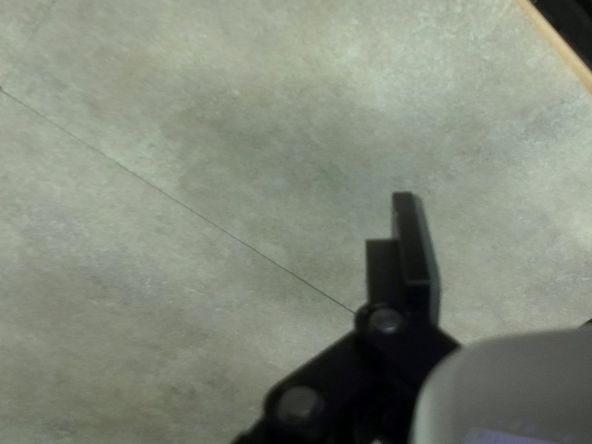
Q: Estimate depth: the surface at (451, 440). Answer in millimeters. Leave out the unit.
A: 68
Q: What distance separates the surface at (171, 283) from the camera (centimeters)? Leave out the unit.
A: 30.7
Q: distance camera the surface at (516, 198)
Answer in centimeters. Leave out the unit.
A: 25.5
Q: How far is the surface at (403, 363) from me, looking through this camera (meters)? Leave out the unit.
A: 0.096
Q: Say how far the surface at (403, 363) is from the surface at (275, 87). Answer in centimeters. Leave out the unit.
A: 16.2
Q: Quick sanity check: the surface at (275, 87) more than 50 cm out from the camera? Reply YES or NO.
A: NO.
